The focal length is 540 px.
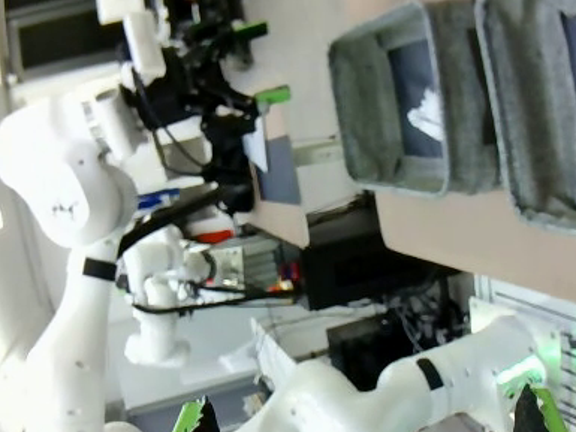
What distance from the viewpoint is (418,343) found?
2.773 metres

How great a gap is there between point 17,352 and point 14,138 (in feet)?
12.962

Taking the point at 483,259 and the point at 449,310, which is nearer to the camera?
the point at 483,259

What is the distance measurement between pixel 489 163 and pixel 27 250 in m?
5.408

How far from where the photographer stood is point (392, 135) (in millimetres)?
822

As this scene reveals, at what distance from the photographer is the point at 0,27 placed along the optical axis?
518.4 centimetres

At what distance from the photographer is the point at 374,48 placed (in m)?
0.798

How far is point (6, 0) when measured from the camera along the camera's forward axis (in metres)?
5.285

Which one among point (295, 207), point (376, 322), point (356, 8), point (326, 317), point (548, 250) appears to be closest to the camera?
point (548, 250)

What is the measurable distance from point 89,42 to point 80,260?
18.875 ft

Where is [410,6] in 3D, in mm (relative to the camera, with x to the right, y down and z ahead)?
(130, -231, 561)

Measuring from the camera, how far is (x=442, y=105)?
54.7cm

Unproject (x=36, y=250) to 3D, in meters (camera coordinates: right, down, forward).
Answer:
(-2.683, 0.322, 5.432)

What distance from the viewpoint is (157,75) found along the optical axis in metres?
0.505

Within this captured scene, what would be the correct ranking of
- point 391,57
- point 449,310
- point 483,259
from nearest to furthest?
point 483,259
point 391,57
point 449,310

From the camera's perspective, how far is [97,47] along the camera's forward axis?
5.725 meters

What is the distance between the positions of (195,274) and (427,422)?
4.406ft

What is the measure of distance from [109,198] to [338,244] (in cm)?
136.0

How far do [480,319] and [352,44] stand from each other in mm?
525

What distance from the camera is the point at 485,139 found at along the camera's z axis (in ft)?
1.877

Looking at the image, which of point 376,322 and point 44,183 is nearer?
point 44,183

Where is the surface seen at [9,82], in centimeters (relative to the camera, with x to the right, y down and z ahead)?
(-307.7, -151.8, 543.5)
